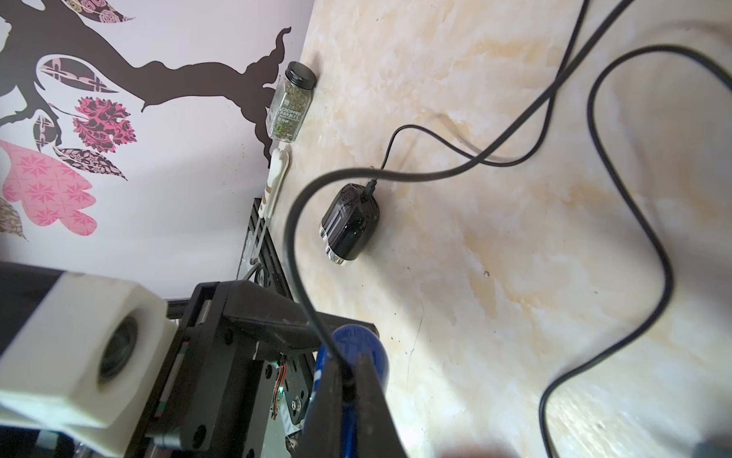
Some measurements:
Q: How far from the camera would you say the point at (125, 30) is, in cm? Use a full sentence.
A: The distance between the lens and the point at (125, 30) is 37.5 centimeters.
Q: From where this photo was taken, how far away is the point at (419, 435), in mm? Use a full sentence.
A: Seen from the camera, the point at (419, 435) lies at a depth of 217 millimeters.
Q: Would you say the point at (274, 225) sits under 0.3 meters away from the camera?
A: nope
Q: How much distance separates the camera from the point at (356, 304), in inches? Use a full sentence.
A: The point at (356, 304) sits 11.3 inches from the camera.
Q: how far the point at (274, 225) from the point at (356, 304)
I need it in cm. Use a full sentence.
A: The vector from the point at (274, 225) to the point at (356, 304) has a length of 27.9 centimeters.
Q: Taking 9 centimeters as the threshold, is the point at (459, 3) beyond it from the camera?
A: yep
